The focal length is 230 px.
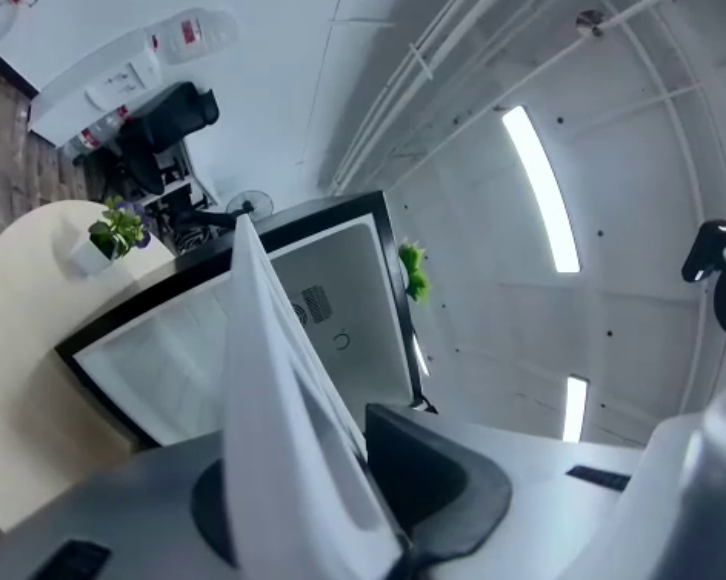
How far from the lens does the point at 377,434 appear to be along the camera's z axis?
8.8 centimetres

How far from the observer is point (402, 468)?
73mm

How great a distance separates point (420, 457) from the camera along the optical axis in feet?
0.219

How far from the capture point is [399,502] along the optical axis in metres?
0.071

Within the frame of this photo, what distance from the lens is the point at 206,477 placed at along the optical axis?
43 mm

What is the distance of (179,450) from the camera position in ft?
0.167

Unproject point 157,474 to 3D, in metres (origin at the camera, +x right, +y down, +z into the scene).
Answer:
(-0.055, 0.051, 0.039)

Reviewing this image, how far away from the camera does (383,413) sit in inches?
3.50

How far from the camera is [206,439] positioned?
5.9 cm

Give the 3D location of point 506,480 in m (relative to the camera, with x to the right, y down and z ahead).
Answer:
(0.038, 0.049, 0.045)

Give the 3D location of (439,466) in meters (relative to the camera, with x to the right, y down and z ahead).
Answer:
(0.024, 0.054, 0.060)

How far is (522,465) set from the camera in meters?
0.049
